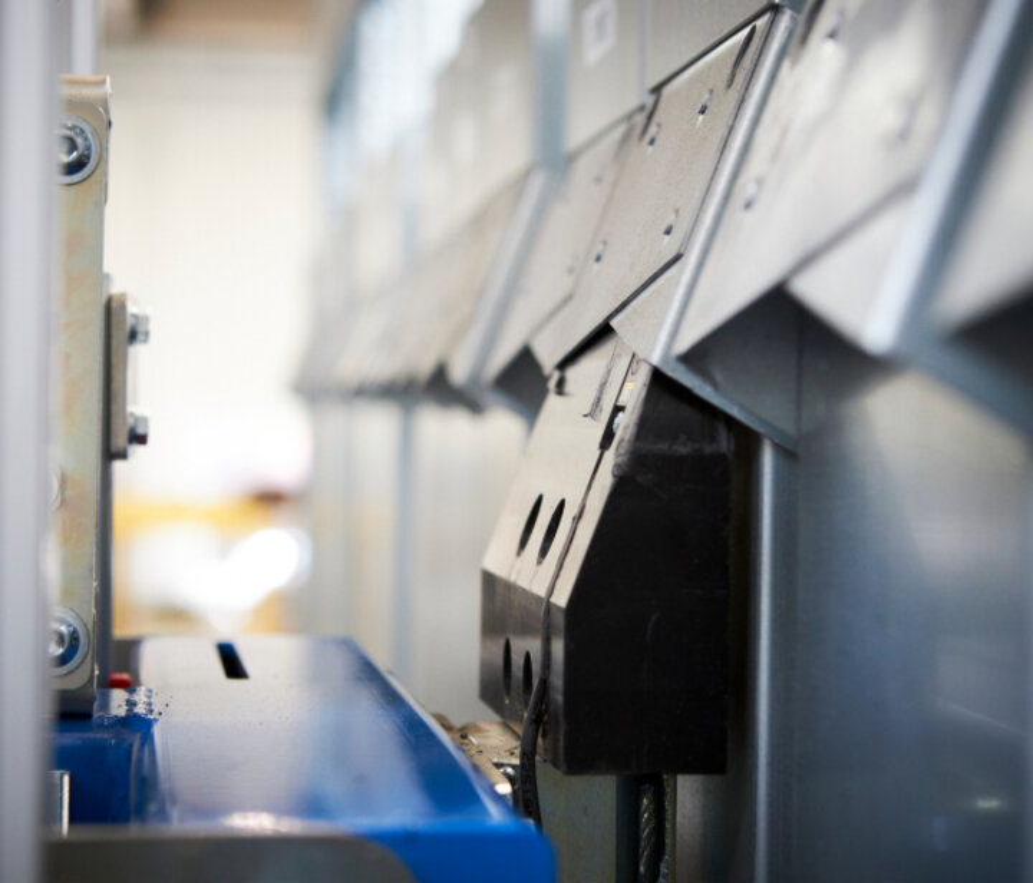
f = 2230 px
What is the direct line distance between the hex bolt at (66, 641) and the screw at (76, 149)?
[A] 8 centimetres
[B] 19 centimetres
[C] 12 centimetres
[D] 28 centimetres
[B] 19 centimetres
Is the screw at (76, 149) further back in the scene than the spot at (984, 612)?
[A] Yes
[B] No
[A] Yes
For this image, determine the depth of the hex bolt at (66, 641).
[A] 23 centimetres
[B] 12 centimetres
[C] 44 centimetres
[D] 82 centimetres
[D] 82 centimetres
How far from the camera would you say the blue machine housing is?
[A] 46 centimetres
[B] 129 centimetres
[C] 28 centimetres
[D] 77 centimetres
[D] 77 centimetres
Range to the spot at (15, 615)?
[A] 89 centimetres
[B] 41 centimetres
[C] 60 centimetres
[C] 60 centimetres
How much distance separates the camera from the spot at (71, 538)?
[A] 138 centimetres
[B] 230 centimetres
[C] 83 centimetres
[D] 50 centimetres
[C] 83 centimetres
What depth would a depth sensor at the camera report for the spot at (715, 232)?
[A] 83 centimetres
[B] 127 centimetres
[A] 83 centimetres
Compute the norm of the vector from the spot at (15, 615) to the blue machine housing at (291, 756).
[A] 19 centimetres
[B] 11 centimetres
[A] 19 centimetres
